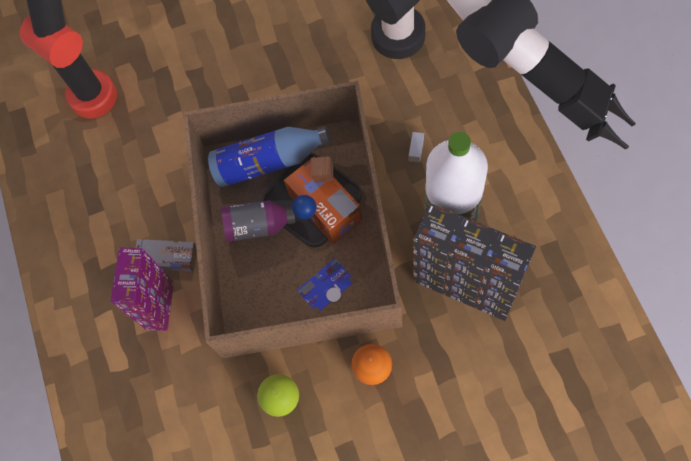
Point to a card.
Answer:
[324,283]

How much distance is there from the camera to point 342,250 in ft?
4.577

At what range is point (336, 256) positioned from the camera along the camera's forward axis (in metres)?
1.392

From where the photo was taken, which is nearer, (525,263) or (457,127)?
(525,263)

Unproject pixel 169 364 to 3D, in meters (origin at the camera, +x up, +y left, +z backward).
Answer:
(-0.220, 0.291, -1.352)

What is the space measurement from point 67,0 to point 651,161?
1.550 m

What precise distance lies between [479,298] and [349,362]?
0.234m

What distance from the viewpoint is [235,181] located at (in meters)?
1.418

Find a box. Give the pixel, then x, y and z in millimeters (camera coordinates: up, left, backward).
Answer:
(469,261), at (-43, -175, -1156)

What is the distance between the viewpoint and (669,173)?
7.327 feet

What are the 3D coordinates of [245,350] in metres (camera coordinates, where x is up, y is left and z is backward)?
(-0.194, 0.161, -1.322)

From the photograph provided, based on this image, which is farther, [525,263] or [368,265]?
[368,265]

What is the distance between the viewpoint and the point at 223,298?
1.381 metres

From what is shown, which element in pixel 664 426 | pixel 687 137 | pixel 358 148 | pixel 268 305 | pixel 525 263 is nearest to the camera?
pixel 525 263

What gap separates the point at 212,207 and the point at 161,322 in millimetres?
226

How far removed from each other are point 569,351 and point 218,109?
0.699m

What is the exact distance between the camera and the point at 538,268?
53.53 inches

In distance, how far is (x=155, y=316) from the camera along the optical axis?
131.0 centimetres

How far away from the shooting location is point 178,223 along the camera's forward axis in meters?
1.440
